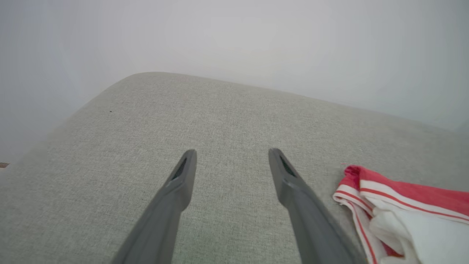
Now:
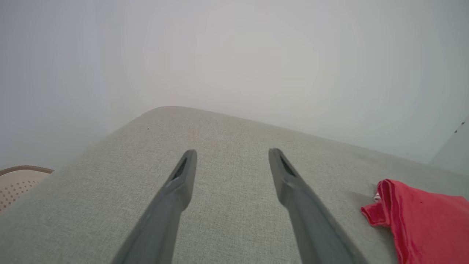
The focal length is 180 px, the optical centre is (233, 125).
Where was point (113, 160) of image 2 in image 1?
[52, 172]
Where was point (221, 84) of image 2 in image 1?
[212, 38]
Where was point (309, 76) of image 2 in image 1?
[332, 21]
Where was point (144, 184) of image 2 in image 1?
[94, 215]
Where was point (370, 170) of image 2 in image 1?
[423, 157]
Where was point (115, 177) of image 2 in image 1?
[51, 205]
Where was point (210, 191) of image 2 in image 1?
[198, 220]
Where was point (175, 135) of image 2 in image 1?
[148, 119]
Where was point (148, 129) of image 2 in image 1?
[111, 111]
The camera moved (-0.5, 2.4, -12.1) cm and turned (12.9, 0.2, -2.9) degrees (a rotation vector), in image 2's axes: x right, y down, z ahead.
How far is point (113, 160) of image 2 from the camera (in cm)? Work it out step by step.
Match in image 1: (52, 172)
Lens distortion: too large to triangulate
Depth by eye ≈ 29.1 cm
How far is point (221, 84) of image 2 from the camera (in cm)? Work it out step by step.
Match in image 1: (212, 38)
Lens distortion: small
Without the rotation = (212, 38) rotated by (-12.9, -0.2, 2.9) degrees = (216, 83)
Disparity in x = 216 - 221 = -5 px, too small to triangulate
Depth by eye ≈ 61.7 cm
